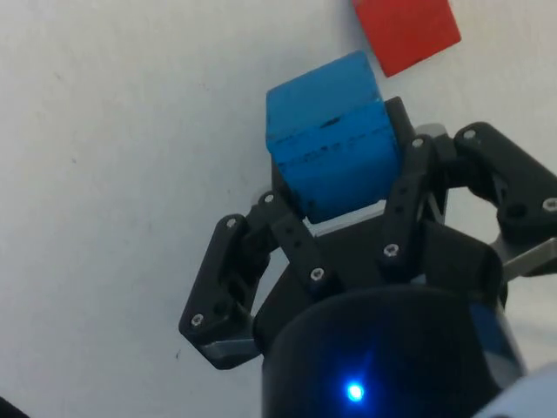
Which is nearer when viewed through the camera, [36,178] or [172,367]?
[36,178]

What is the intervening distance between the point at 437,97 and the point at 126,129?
23.5 cm

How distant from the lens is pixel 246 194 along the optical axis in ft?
1.457

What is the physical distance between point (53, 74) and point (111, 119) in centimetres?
5.0

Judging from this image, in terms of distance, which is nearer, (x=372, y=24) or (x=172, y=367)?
(x=372, y=24)

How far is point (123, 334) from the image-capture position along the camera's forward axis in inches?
21.88

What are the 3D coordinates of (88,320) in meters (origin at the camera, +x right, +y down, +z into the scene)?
(-0.195, 0.104, 0.542)

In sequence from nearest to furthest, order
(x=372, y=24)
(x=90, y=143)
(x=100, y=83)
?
(x=372, y=24), (x=100, y=83), (x=90, y=143)

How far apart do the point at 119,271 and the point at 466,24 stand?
35.9 cm

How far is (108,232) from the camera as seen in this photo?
47.2cm

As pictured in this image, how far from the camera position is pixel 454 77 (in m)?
0.382

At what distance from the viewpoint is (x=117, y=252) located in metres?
0.485

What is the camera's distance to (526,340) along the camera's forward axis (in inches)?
21.82

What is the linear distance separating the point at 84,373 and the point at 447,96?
477 mm

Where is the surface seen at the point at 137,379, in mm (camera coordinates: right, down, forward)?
(-161, 182, 602)

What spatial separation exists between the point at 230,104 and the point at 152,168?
8.7cm

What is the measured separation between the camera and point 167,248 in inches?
18.99

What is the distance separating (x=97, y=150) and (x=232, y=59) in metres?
0.133

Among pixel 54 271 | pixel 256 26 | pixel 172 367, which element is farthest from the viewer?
pixel 172 367

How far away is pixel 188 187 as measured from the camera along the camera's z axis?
44.1cm

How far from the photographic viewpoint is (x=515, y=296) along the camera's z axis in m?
0.516

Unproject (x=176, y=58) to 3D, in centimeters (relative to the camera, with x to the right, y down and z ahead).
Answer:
(-7.3, -11.2, 37.5)

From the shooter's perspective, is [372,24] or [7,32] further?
[7,32]
